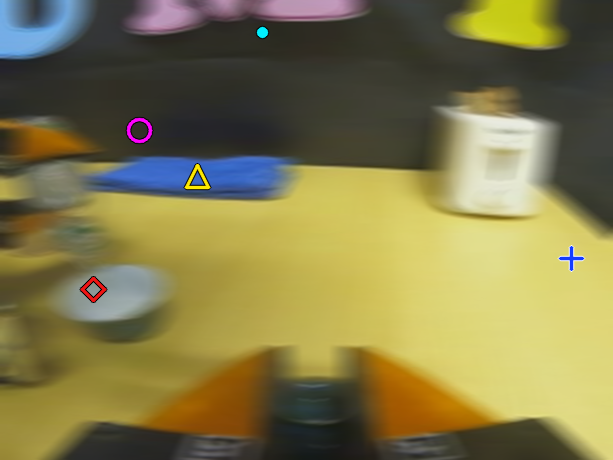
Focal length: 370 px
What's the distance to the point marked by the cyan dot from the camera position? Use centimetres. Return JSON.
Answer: {"value_cm": 47.2}
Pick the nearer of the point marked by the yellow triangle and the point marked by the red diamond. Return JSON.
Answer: {"value": "point marked by the red diamond"}
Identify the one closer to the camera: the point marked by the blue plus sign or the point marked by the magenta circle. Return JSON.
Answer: {"value": "point marked by the blue plus sign"}
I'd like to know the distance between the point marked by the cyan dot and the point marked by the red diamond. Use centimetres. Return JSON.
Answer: {"value_cm": 46.7}
